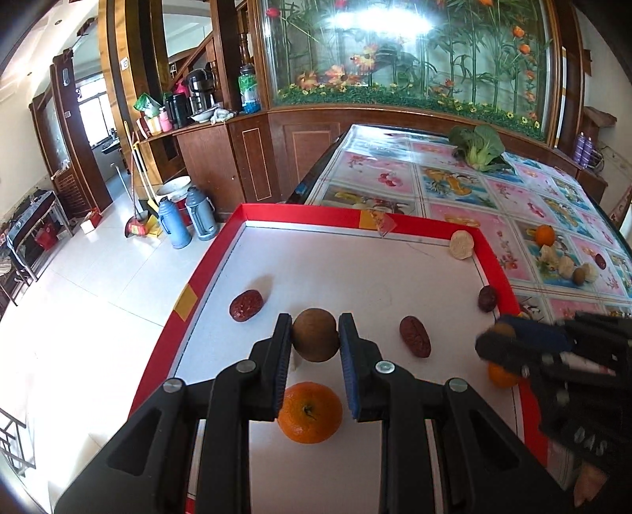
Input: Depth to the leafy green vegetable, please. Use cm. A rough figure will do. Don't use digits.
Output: Thirty-six centimetres.
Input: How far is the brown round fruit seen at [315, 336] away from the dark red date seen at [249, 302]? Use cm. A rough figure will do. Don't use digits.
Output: Eight centimetres.
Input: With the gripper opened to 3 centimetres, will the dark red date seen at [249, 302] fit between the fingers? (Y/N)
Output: Y.
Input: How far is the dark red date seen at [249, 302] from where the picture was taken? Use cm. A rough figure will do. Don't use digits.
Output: Seventeen centimetres.
